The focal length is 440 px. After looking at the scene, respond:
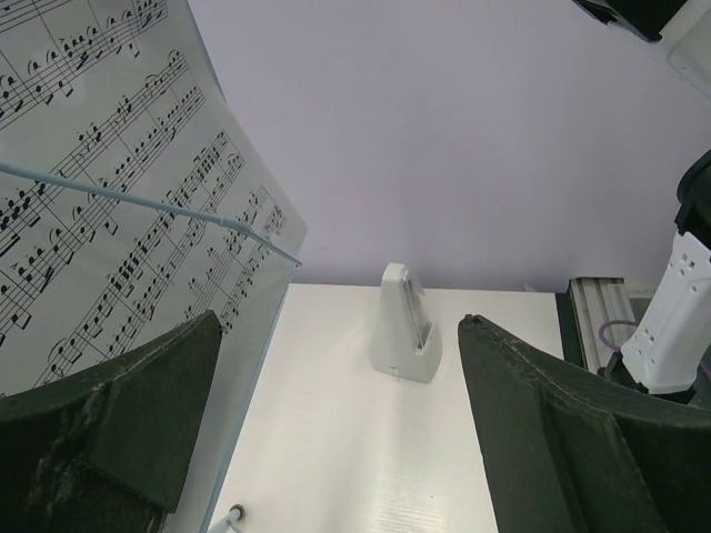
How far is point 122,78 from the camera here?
18.3 cm

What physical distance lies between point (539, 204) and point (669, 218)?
20.6 cm

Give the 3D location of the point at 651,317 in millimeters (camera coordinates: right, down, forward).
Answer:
(316, 49, 464)

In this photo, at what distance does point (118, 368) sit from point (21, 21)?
12.5 centimetres

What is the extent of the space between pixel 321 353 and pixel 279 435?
0.541 feet

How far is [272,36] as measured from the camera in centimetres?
64.0

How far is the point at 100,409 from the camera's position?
0.080m

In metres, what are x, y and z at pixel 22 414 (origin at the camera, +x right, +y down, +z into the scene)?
(-0.053, 0.022, 0.068)

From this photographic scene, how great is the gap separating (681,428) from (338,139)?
0.726m

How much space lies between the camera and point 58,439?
0.227ft

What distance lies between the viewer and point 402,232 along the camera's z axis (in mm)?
831

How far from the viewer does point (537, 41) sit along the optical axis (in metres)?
0.580

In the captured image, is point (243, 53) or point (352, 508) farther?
point (243, 53)

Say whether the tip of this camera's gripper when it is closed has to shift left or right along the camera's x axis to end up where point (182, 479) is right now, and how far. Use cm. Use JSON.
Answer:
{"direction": "left", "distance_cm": 4.2}

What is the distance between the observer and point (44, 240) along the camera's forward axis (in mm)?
145

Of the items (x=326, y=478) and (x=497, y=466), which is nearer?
(x=497, y=466)

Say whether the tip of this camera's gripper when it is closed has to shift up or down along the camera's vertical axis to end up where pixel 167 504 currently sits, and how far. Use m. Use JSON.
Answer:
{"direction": "down", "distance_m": 0.040}

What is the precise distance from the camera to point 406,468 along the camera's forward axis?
613 mm

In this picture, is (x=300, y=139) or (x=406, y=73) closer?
(x=406, y=73)

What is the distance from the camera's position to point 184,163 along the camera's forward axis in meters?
0.225

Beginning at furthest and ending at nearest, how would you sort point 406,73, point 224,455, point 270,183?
point 406,73
point 270,183
point 224,455

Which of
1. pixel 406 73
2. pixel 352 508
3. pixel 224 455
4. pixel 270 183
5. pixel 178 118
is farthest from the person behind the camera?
pixel 406 73

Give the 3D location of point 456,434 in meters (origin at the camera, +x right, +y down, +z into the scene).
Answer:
(0.144, 0.240, 0.638)

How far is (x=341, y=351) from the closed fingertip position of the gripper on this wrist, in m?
0.651

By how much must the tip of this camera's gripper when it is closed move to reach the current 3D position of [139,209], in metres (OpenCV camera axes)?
(-0.091, -0.046, 0.042)

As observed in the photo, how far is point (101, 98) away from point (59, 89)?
0.020 metres

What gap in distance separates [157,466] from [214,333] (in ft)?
0.166
